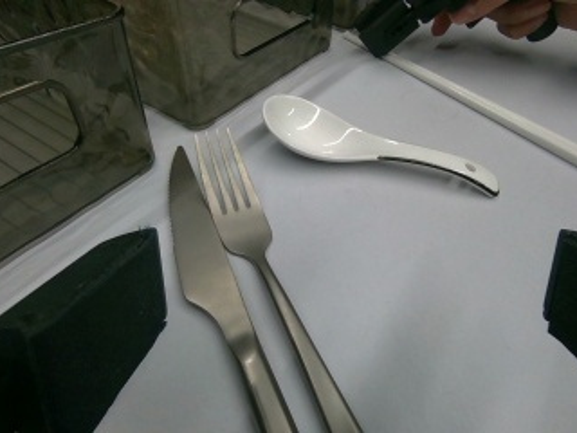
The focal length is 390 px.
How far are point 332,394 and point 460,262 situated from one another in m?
0.087

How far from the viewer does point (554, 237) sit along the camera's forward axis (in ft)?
0.620

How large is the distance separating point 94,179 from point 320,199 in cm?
10.6

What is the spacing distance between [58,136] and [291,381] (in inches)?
7.23

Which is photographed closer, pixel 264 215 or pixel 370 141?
pixel 264 215

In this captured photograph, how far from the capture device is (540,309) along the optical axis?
0.530 ft

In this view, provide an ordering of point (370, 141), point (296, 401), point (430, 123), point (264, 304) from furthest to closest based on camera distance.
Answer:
point (430, 123) > point (370, 141) > point (264, 304) > point (296, 401)

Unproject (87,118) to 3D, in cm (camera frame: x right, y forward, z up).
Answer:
(-8.3, 16.9, 4.1)

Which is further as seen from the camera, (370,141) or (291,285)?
(370,141)

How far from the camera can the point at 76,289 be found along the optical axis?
0.212 ft

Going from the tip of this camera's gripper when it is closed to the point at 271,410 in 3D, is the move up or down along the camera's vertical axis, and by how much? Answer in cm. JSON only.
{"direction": "down", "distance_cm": 5.8}

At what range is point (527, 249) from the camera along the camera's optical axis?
0.599 feet

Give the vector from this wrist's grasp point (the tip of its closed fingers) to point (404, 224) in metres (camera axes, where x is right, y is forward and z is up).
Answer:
(0.040, 0.079, 0.003)

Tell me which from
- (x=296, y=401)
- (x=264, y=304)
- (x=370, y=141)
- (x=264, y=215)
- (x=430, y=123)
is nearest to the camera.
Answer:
(x=296, y=401)

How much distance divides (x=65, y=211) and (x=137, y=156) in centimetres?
4.2

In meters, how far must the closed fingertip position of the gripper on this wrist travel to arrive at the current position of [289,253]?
0.069

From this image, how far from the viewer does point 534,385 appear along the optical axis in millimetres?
140

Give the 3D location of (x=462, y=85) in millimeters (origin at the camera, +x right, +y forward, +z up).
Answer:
(130, 283, 98)

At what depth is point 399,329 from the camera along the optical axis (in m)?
0.154

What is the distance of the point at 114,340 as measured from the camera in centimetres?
7.1

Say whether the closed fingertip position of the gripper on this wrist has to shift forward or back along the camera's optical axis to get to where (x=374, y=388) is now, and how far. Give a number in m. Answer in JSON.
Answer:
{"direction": "forward", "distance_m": 0.027}

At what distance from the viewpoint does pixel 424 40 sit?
1.076ft

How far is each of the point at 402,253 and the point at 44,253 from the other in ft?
0.516

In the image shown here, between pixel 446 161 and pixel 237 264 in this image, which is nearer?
pixel 237 264

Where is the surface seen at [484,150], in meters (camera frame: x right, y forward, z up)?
(0.121, 0.233, 0.041)

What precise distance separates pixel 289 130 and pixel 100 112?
0.091m

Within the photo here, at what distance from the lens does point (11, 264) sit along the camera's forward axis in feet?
0.557
